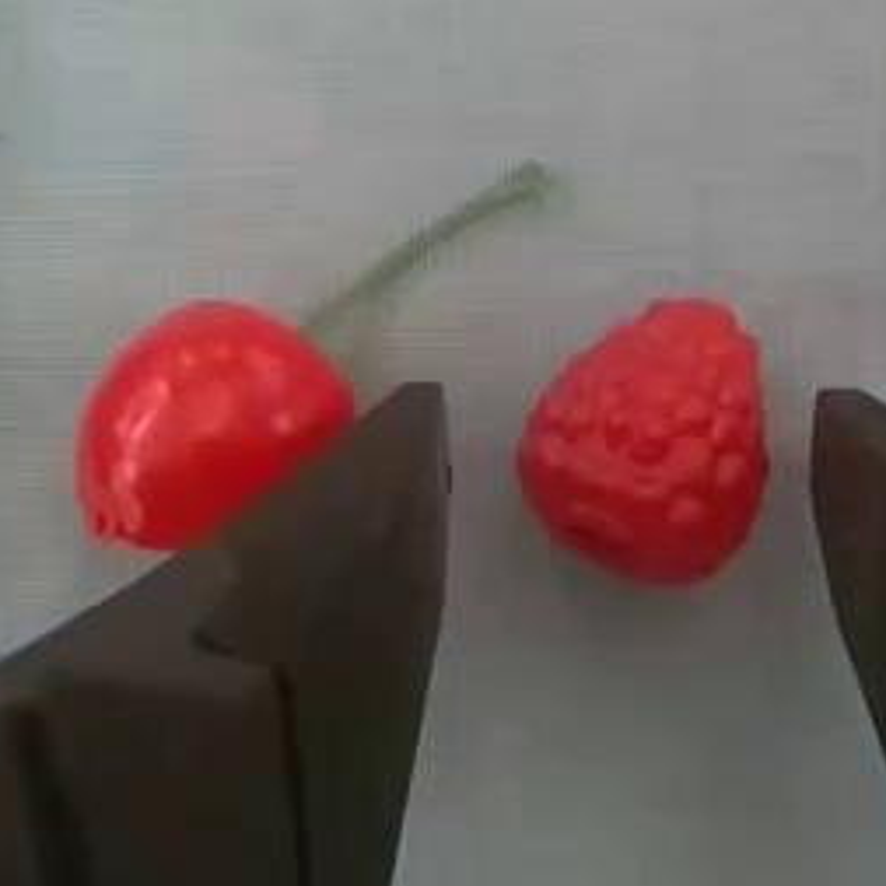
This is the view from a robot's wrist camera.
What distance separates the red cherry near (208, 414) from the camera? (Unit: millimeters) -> 99 mm
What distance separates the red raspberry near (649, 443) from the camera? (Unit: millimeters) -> 98 mm
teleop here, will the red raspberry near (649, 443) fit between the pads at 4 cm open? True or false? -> true
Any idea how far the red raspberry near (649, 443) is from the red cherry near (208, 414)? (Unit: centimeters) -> 3.8 cm
